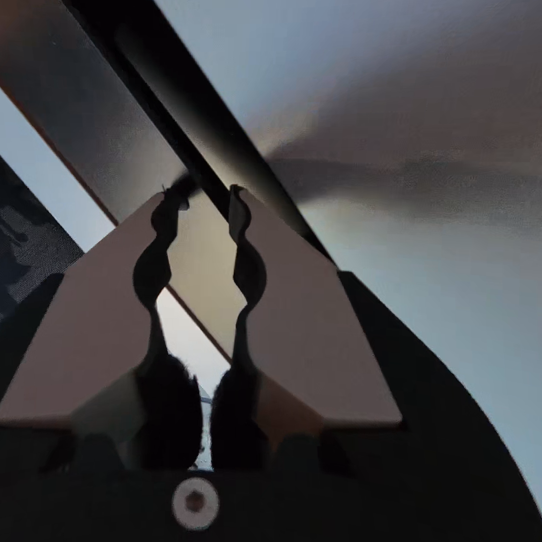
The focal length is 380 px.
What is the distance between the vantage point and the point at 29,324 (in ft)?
0.242

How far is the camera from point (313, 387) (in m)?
0.073

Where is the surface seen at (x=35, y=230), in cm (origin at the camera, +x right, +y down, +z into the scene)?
(-36.0, -6.2, 52.1)

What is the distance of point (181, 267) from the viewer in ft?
0.589

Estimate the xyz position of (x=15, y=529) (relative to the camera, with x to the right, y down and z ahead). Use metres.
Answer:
(-0.032, 0.032, 0.045)

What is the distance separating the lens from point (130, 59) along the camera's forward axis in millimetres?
121

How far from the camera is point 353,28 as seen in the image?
3.34 inches

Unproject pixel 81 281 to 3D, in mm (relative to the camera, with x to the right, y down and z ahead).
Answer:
(-46, 2, 85)

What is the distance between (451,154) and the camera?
3.78 inches

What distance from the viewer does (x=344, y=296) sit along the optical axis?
9.4 cm

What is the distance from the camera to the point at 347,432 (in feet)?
0.225

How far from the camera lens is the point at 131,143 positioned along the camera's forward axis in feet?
0.442
